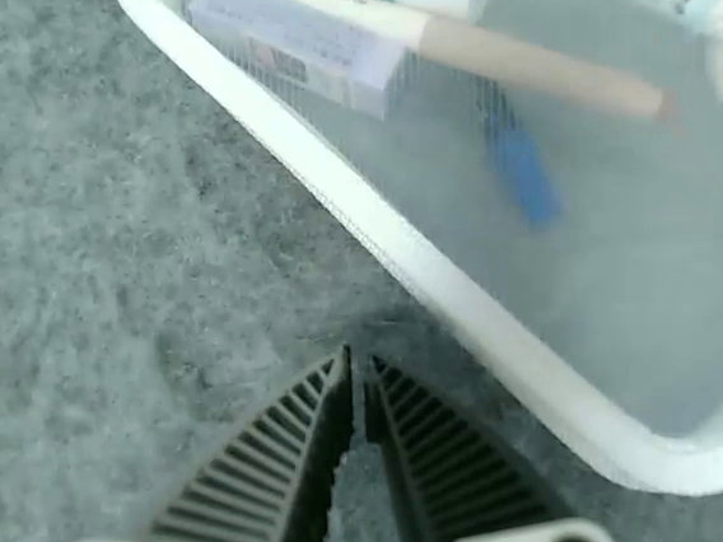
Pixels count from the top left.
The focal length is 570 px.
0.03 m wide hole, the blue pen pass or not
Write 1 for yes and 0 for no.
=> 1
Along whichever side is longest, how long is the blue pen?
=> about 0.05 m
